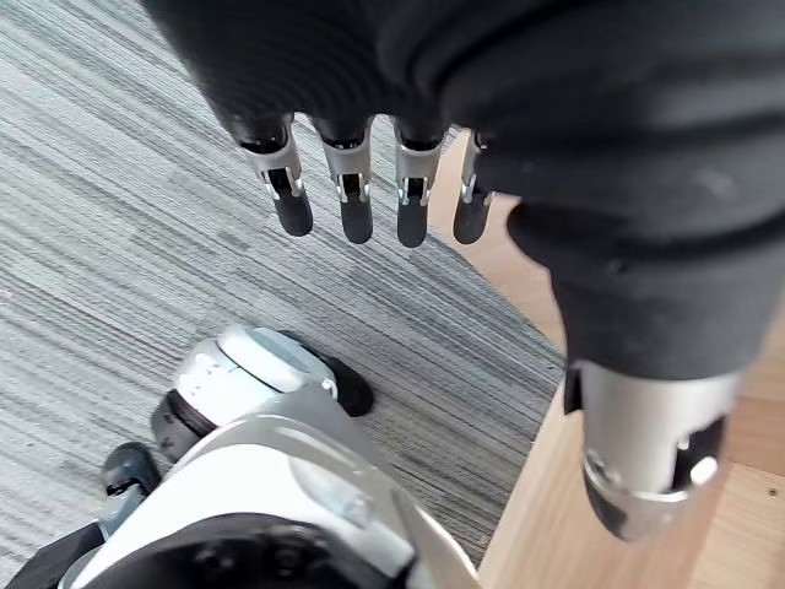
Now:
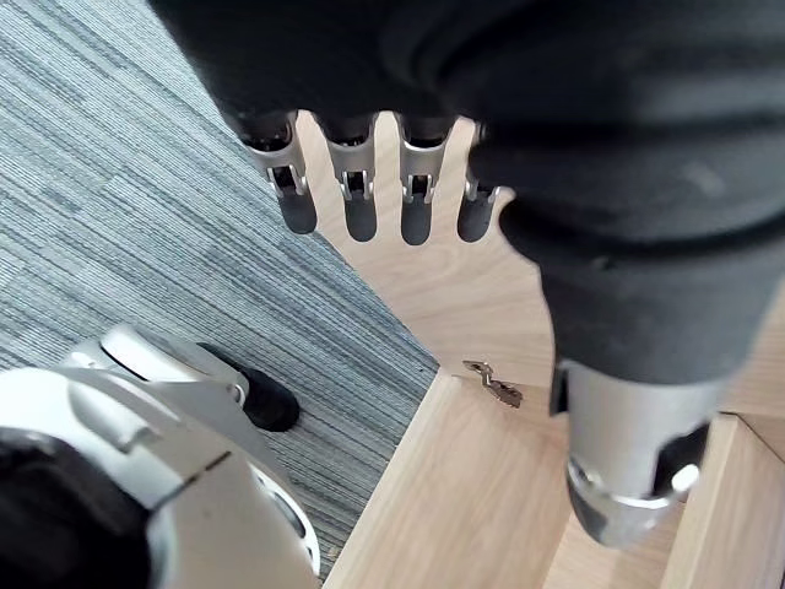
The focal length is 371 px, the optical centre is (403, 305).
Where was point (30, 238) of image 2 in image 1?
[216, 277]
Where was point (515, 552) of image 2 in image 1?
[659, 544]
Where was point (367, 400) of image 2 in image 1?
[500, 399]
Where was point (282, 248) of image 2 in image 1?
[414, 261]
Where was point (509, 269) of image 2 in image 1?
hidden
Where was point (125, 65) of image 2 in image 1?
hidden
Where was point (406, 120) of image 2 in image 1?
on the gripper
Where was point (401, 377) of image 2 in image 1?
[531, 375]
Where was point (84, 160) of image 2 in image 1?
[247, 202]
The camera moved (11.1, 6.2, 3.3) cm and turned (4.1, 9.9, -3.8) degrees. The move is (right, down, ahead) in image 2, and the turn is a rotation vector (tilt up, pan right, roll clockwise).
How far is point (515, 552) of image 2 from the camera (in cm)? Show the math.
In image 1: (659, 544)
Lens distortion: small
With the camera's turn undone = (659, 544) rotated by (-4.1, -9.9, 3.8) degrees = (568, 572)
Parallax in x = 568 - 515 = 53 px
Pixels from centre = 568 - 403 = 165 px
Depth = (focal length * move right - pixels from centre * move ahead) / parallax = (371 * 11.1 - 165 * 3.3) / 53 = (4118.1 - 544.5) / 53 = 3573.6 / 53 = 67.4 cm
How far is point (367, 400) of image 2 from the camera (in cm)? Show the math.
In image 1: (500, 399)
Lens distortion: small
With the camera's turn undone = (500, 399) rotated by (-4.1, -9.9, 3.8) degrees = (428, 429)
Parallax in x = 428 - 367 = 61 px
Pixels from centre = 428 - 403 = 25 px
Depth = (focal length * move right - pixels from centre * move ahead) / parallax = (371 * 11.1 - 25 * 3.3) / 61 = (4118.1 - 82.5) / 61 = 4035.6 / 61 = 66.2 cm
